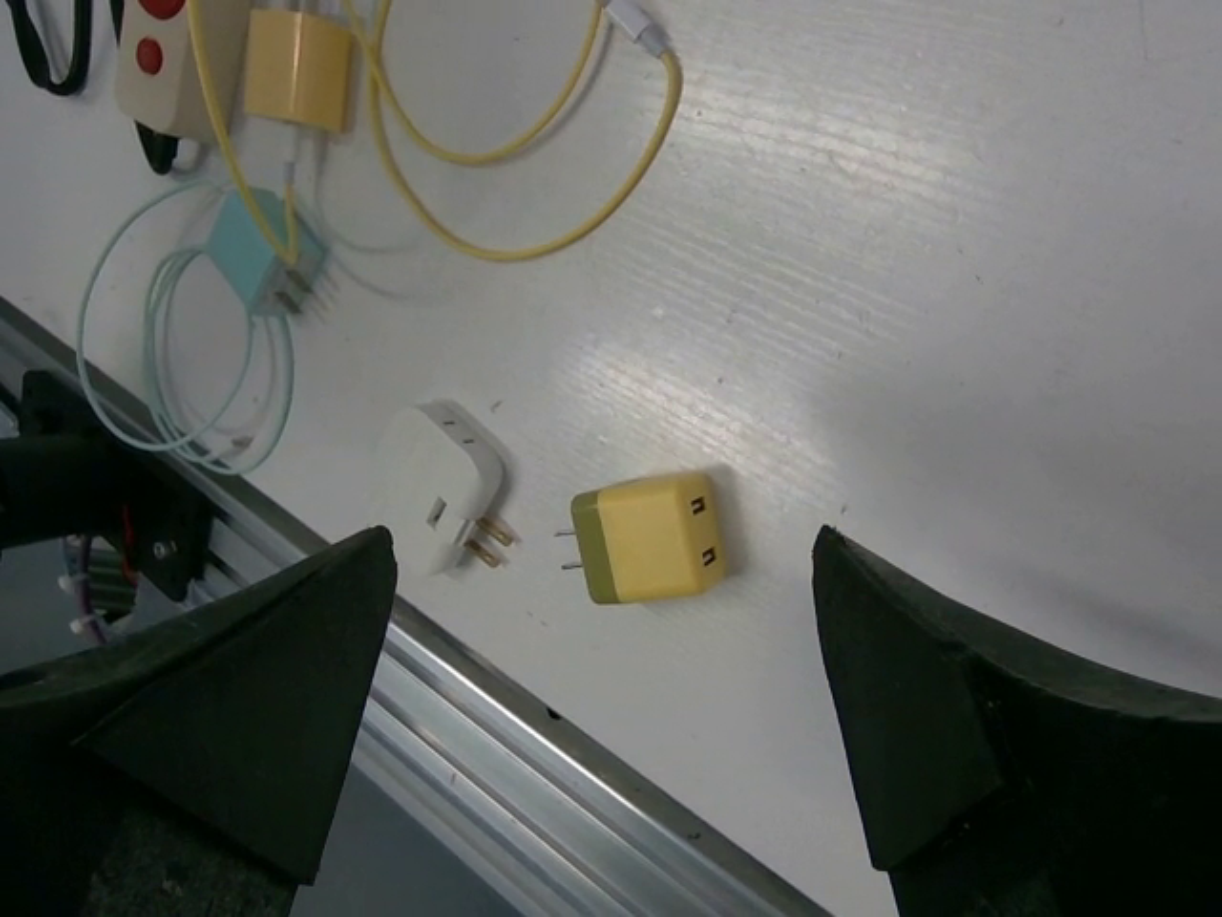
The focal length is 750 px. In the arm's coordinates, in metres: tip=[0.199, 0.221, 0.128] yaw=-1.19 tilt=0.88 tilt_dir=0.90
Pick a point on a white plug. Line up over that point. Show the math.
White plug: at (440, 469)
Spot straight below the gripper: (799, 467)
Error right in the picture ~ -0.145 m
Error up in the picture ~ -0.011 m
Picture right, in the arm's axes = (cos(yaw), sin(yaw)) = (cos(-1.19), sin(-1.19)) = (0.372, -0.928)
Picture up, in the arm's axes = (-sin(yaw), cos(yaw)) = (0.928, 0.372)
Move = error right * picture right + error up * picture up = -0.145 * (0.372, -0.928) + (-0.011) * (0.928, 0.372) = (-0.064, 0.130) m
New position = tip + move = (0.199, 0.221) + (-0.064, 0.130) = (0.135, 0.351) m
Length of the move = sqrt((-0.064)**2 + 0.130**2) = 0.145 m
Lined up before moving (within 0.02 m)? 0.145 >= 0.02, so no
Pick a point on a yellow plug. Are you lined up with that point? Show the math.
Yellow plug: at (298, 56)
Spot straight below the gripper: (799, 467)
Error right in the picture ~ -0.207 m
Error up in the picture ~ 0.159 m
Picture right, in the arm's axes = (cos(yaw), sin(yaw)) = (cos(-1.19), sin(-1.19)) = (0.372, -0.928)
Picture up, in the arm's axes = (-sin(yaw), cos(yaw)) = (0.928, 0.372)
Move = error right * picture right + error up * picture up = -0.207 * (0.372, -0.928) + 0.159 * (0.928, 0.372) = (0.071, 0.251) m
New position = tip + move = (0.199, 0.221) + (0.071, 0.251) = (0.270, 0.472) m
Length of the move = sqrt(0.071**2 + 0.251**2) = 0.261 m
Lined up (within 0.02 m)? 0.261 >= 0.02, so no
